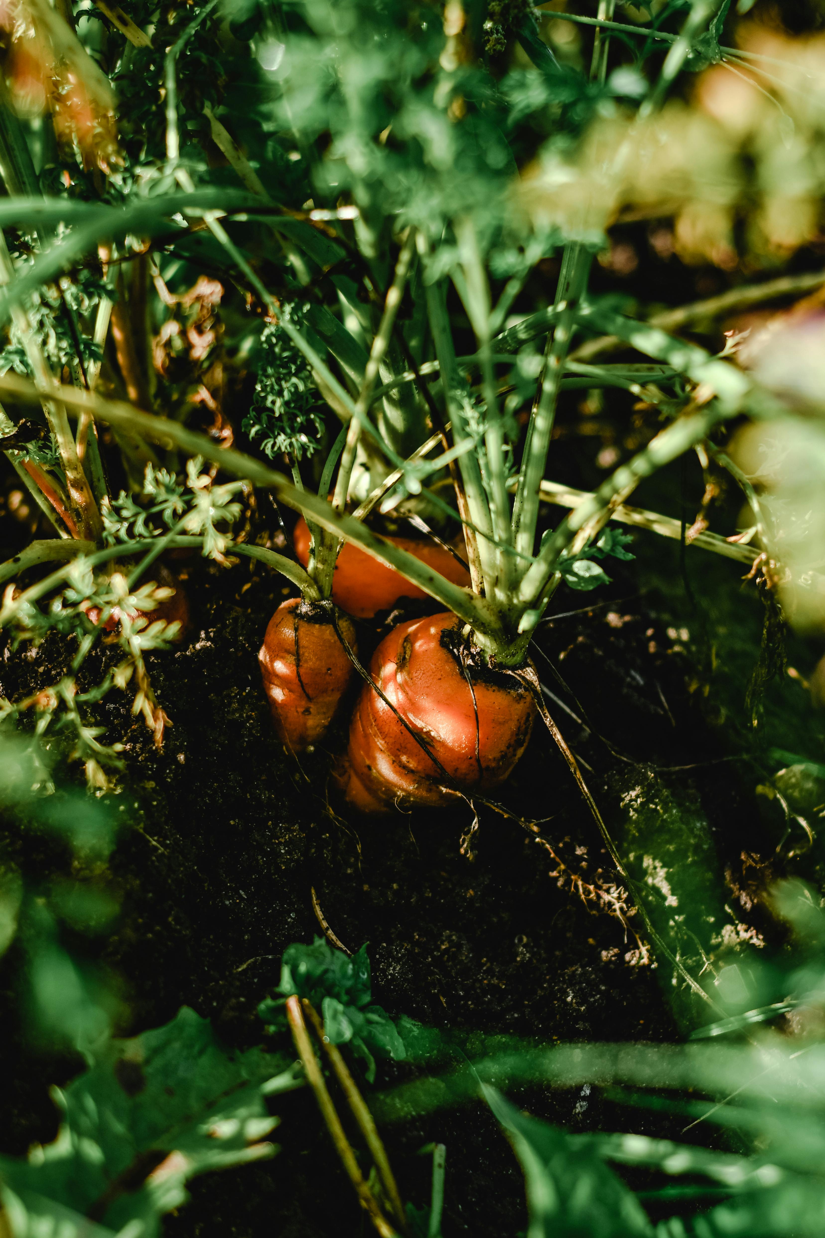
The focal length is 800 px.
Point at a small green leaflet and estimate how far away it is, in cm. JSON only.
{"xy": [338, 1000], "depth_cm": 19.2}
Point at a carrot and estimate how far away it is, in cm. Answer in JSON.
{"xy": [439, 716], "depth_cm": 22.4}
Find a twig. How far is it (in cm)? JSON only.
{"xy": [602, 828], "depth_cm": 23.6}
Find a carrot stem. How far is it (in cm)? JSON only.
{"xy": [373, 369], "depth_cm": 17.2}
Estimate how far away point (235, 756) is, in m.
0.232
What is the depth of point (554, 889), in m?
0.245
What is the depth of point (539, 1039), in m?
0.225
